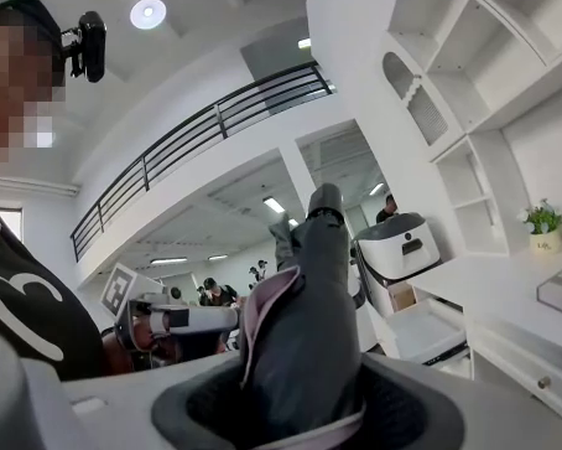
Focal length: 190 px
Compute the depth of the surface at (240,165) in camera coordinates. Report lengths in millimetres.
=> It's 2391 mm away.
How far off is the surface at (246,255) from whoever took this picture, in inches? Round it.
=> 194 in, roughly.
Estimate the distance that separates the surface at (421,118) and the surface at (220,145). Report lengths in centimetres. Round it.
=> Approximately 232 cm.
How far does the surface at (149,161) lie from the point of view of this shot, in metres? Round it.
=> Roughly 3.00 m from the viewpoint.
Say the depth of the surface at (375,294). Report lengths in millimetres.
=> Approximately 1261 mm.
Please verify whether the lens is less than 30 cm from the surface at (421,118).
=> no
